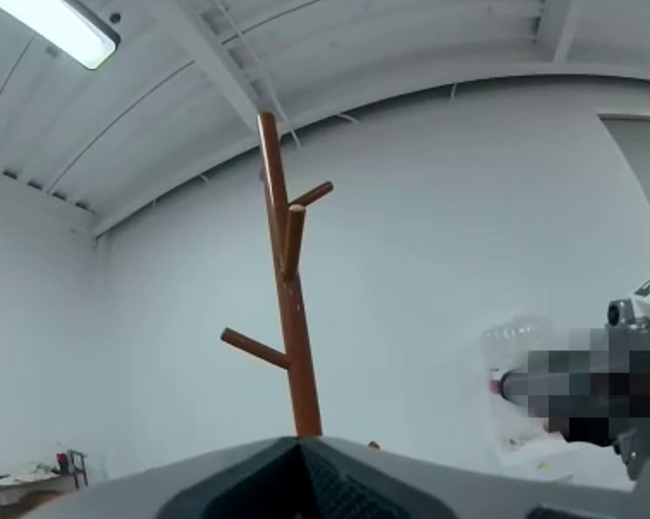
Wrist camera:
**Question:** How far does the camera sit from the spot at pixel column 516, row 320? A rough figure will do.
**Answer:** About 90 centimeters

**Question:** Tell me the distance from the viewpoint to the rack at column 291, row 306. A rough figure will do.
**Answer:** About 31 centimeters

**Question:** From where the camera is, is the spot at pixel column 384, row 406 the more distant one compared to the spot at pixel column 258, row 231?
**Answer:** Nope

